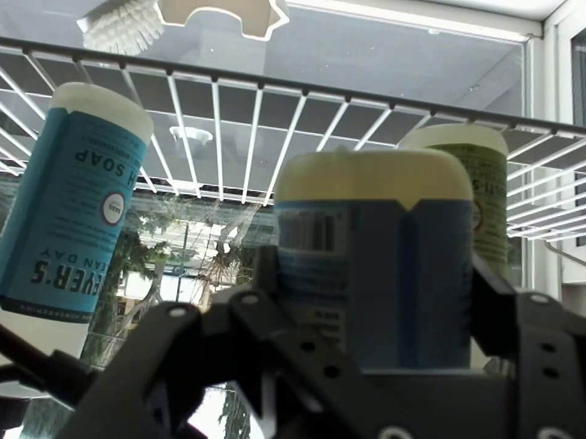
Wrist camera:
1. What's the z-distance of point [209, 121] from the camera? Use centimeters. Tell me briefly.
About 30.7 centimetres.
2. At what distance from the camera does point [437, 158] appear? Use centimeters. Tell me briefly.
Close to 12.9 centimetres.
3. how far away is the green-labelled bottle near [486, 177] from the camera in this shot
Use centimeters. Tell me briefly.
26.2 centimetres.
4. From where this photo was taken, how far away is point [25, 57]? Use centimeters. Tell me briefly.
24.7 centimetres or so.
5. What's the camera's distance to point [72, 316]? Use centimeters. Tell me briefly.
Approximately 24.2 centimetres.
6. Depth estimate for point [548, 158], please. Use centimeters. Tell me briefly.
Estimated at 31.2 centimetres.
